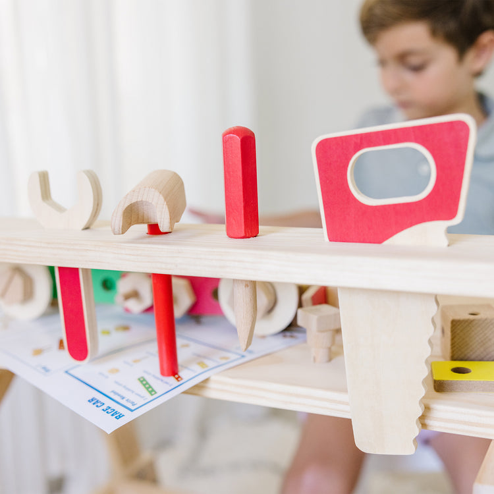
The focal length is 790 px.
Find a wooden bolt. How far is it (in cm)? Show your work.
Pixel: (319, 329)
Opposite edges: (317, 305), (323, 361)
Span in pixels = sqrt((323 - 317)^2 + (361 - 305)^2) = 56 px
Real span ≈ 5.0 cm
Depth = focal length * real span / span in pixels = 790 * 5.0 / 56 = 70.5 cm
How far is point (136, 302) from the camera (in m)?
0.806
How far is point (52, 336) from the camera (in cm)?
80.8
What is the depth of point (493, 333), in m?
0.659
